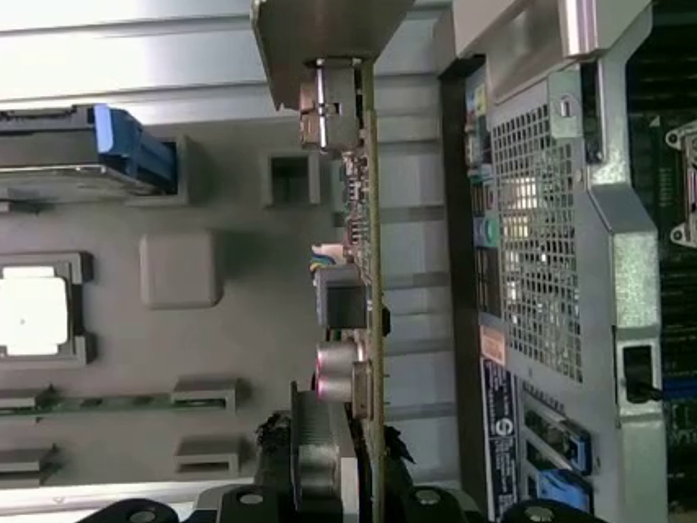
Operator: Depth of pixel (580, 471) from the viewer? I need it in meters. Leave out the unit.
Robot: 0.253
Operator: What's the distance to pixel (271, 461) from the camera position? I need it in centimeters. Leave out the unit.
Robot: 12.8
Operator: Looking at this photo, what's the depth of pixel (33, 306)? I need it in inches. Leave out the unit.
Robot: 13.5
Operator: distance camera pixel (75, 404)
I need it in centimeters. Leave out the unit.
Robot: 35.2
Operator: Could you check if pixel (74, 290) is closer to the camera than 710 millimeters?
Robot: yes
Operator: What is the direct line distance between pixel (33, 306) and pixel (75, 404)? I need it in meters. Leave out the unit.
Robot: 0.060
